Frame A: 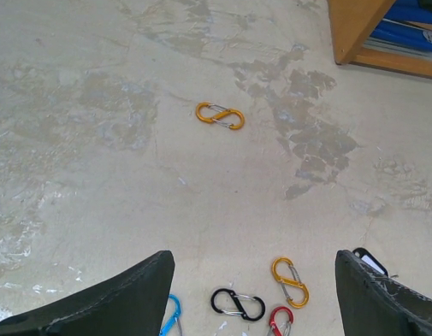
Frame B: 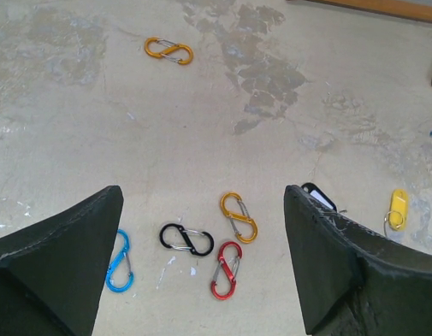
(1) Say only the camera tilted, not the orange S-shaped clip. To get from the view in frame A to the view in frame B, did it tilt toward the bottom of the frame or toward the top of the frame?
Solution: toward the bottom of the frame
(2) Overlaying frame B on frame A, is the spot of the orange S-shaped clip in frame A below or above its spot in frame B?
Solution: below
